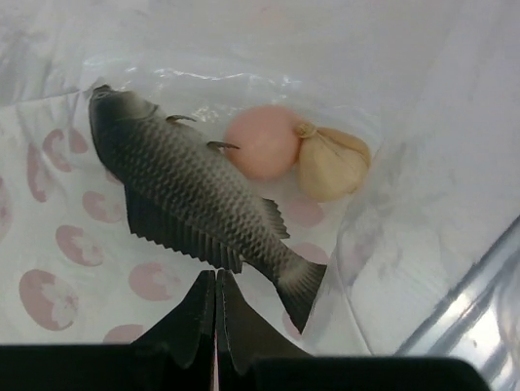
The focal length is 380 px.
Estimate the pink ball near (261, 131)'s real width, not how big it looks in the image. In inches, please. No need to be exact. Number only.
2

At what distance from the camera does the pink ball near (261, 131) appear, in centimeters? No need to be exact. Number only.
23

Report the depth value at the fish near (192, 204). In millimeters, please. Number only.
213

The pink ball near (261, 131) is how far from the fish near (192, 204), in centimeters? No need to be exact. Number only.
6

